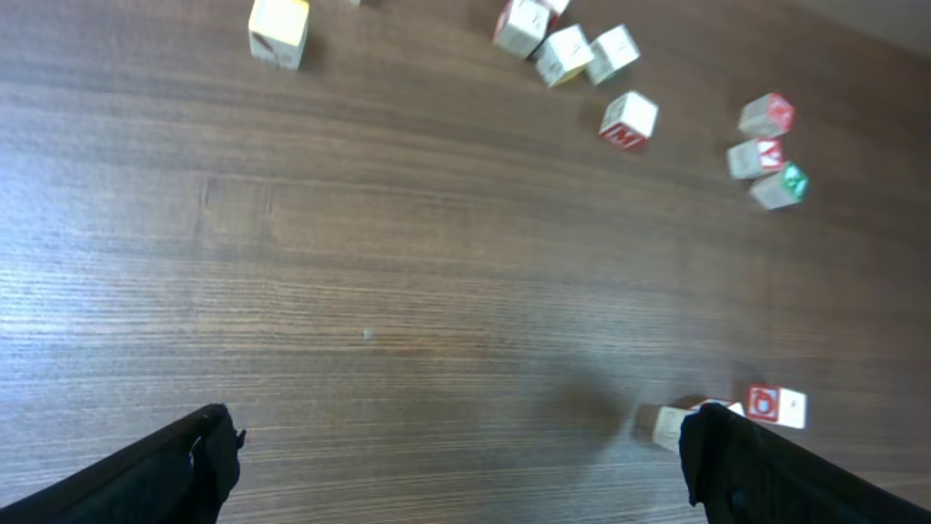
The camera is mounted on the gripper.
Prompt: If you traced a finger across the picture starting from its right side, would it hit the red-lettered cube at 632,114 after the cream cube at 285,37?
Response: no

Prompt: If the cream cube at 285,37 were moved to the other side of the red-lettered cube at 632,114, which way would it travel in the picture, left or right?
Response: right

